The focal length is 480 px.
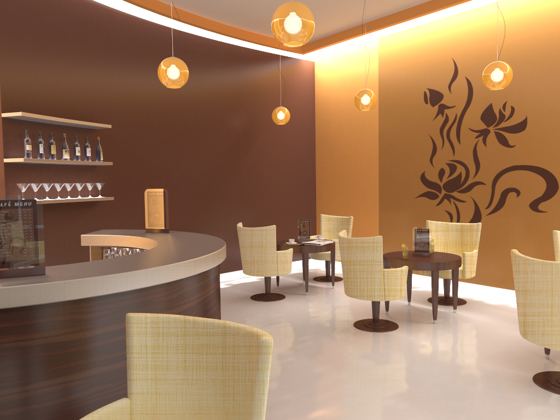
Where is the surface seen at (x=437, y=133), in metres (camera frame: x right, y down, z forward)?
(2.32, -1.12, 7.12)

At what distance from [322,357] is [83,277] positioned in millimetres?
2525

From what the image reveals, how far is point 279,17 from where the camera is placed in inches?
126

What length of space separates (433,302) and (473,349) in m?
0.85

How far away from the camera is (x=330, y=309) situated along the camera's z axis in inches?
233

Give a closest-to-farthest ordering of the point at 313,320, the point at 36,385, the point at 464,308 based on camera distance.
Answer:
the point at 36,385, the point at 313,320, the point at 464,308

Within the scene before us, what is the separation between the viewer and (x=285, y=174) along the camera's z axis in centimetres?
872

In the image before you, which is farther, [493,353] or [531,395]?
[493,353]

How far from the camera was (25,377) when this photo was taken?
7.59 feet

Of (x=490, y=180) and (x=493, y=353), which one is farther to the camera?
(x=490, y=180)

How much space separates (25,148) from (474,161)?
218 inches

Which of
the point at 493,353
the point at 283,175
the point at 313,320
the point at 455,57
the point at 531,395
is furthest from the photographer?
the point at 283,175

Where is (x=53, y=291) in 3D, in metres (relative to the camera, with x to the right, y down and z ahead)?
(-1.08, 0.39, 2.31)

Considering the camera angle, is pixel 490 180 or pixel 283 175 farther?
pixel 283 175

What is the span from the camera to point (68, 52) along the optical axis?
5.57m

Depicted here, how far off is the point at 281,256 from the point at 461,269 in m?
2.23

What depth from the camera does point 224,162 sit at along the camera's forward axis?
780 centimetres

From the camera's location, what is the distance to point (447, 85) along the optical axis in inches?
274

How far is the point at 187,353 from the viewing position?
2053 millimetres

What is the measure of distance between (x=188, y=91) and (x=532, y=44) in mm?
4672

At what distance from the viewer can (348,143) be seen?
8.51 meters

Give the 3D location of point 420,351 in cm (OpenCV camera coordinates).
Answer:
(128, 129, 442)

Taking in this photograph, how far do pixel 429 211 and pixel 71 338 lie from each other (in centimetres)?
592
